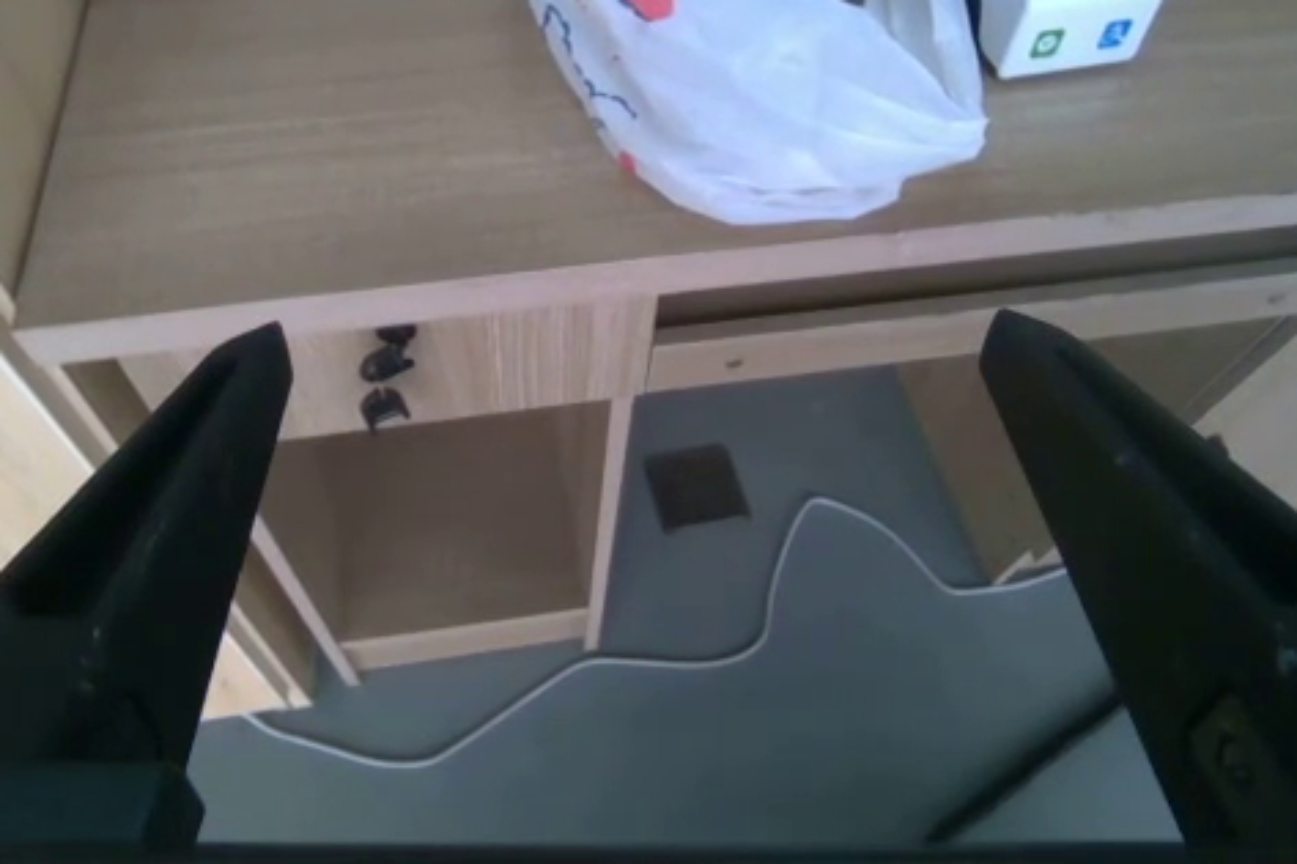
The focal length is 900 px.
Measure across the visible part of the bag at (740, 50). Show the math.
Real size ≈ 23.6 cm
Edge pixels: (552, 50), (974, 50)
Size in pixels = 974 - 552 = 422 px
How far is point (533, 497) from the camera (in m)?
1.00
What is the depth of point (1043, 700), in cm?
100.9
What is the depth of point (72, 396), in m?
0.49
